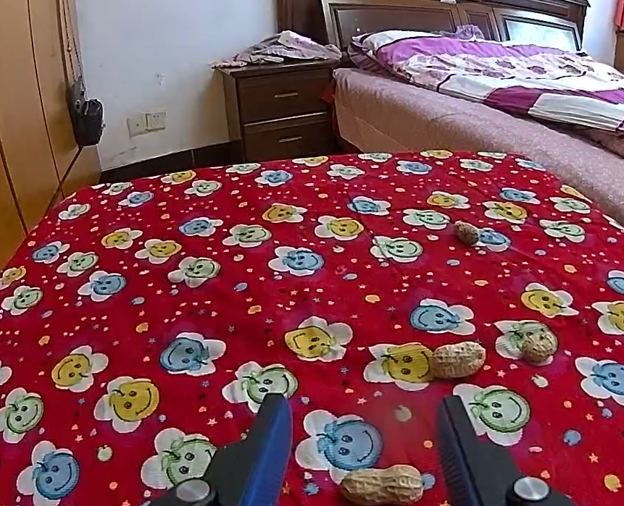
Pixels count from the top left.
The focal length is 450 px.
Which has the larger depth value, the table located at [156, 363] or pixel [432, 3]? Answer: pixel [432, 3]
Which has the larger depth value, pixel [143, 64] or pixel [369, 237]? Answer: pixel [143, 64]
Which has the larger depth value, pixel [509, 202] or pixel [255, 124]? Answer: pixel [255, 124]
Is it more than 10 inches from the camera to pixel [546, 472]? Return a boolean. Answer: False
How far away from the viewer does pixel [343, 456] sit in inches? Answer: 6.9
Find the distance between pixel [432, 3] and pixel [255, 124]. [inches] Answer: 44.8
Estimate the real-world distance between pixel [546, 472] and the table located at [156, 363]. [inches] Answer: 8.1
